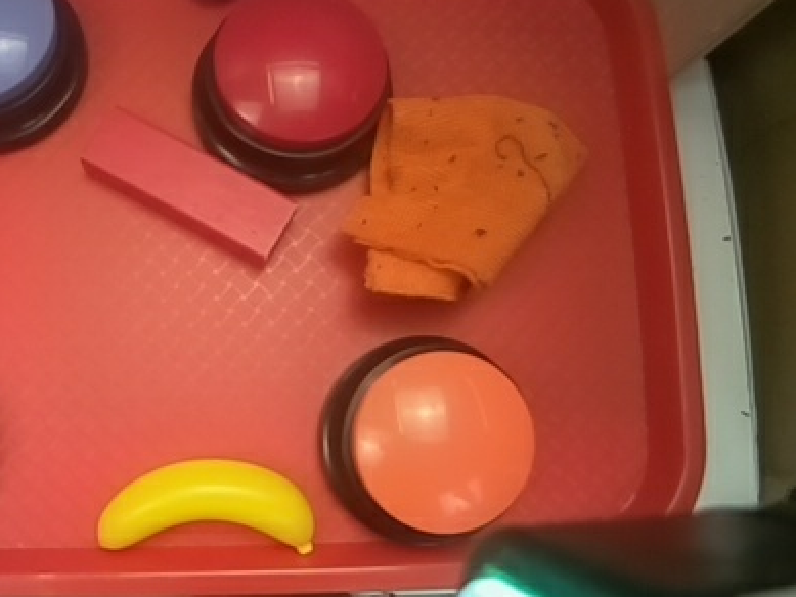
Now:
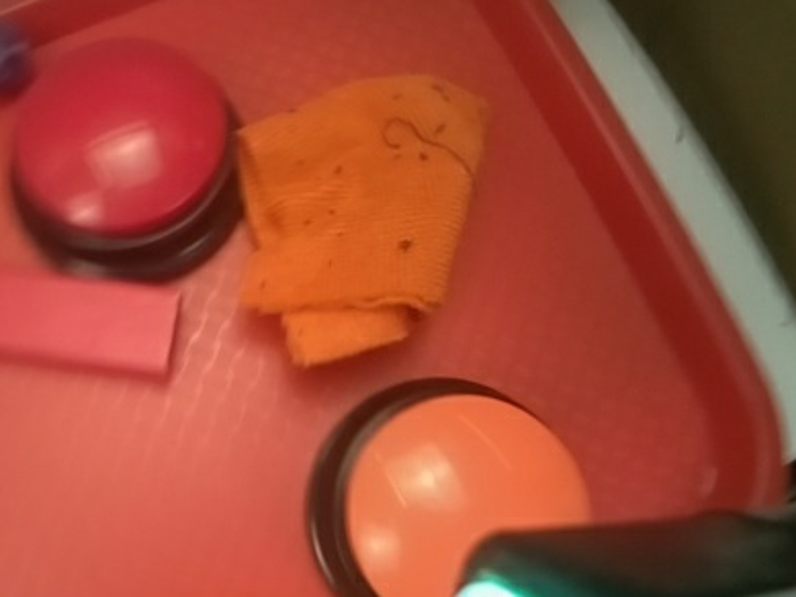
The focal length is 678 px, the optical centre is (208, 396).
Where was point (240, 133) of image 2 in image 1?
[389, 102]
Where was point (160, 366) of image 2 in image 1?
[263, 254]
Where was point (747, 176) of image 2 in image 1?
[764, 289]
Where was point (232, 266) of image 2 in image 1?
[342, 201]
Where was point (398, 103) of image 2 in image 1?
[517, 124]
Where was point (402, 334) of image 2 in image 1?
[451, 296]
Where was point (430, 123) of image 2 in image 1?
[536, 150]
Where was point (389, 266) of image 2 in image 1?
[463, 243]
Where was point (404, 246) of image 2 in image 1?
[479, 232]
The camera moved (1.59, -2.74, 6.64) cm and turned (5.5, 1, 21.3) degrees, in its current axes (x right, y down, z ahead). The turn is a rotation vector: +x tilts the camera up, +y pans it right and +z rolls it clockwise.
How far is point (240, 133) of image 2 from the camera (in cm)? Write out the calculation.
In image 1: (389, 102)
Lens distortion: small
Corrected for the turn = (389, 102) rotated by (-5.5, -1, -21.3) degrees = (268, 135)
Parallax in x = 268 - 240 = 28 px
Pixels from centre = 268 - 208 = 60 px
Depth = (focal length * move right - pixels from centre * move ahead) / parallax = (678 * 1.59 - 60 * 6.64) / 28 = (1078.02 - 398.4) / 28 = 679.62 / 28 = 24.3 cm
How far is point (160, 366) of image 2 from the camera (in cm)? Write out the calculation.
In image 1: (263, 254)
Lens distortion: small
Corrected for the turn = (263, 254) rotated by (-5.5, -1, -21.3) degrees = (208, 312)
Parallax in y = 312 - 366 = -54 px
Pixels from centre = 312 - 396 = -84 px
Depth = (focal length * move down - pixels from centre * move ahead) / parallax = (678 * (-2.74) - (-84) * 6.64) / (-54) = (-1857.72 - (-557.76)) / (-54) = -1299.96 / (-54) = 24.1 cm
